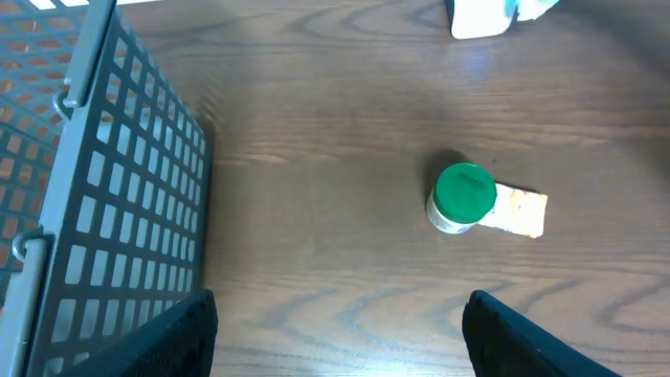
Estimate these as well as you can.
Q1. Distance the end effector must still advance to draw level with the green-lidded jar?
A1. Approx. 10.0 inches.

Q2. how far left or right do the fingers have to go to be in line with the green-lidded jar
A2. Estimate: 5.3 inches to the right.

